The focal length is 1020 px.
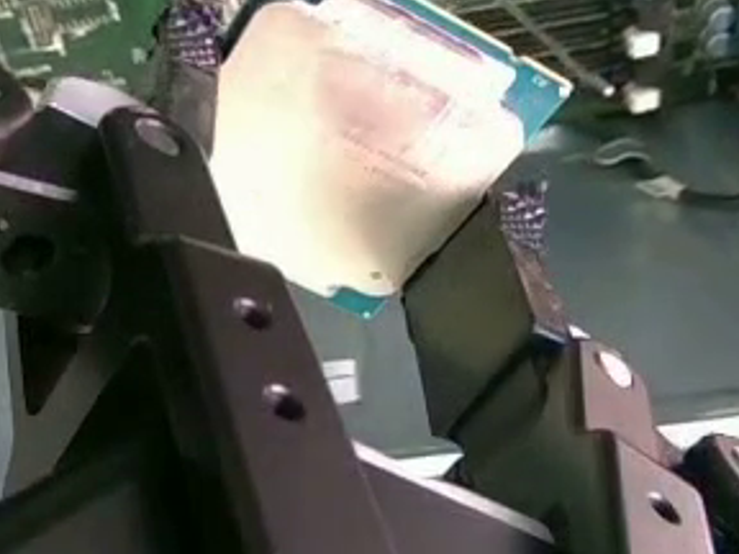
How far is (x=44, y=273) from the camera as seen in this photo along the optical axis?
0.104 m

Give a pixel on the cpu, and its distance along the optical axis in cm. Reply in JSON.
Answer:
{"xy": [378, 142], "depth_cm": 14.3}

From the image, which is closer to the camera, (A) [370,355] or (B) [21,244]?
(B) [21,244]

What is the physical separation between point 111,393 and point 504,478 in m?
0.050

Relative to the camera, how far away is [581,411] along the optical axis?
11.3 cm

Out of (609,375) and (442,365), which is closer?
(609,375)

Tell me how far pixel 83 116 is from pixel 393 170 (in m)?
0.048

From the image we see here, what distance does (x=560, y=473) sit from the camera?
0.107 m

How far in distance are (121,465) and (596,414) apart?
2.26 inches

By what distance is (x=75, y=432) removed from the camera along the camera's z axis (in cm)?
9.3

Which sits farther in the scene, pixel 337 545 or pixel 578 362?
pixel 578 362

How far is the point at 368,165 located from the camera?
0.145 m

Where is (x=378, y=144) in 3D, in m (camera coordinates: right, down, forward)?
(0.001, -0.018, 0.143)

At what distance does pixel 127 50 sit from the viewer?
0.329 meters

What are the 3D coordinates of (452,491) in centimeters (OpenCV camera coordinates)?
(0.7, 1.9, 9.3)

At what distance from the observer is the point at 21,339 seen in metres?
0.107

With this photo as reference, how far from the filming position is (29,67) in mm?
331

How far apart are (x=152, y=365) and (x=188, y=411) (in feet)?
0.035
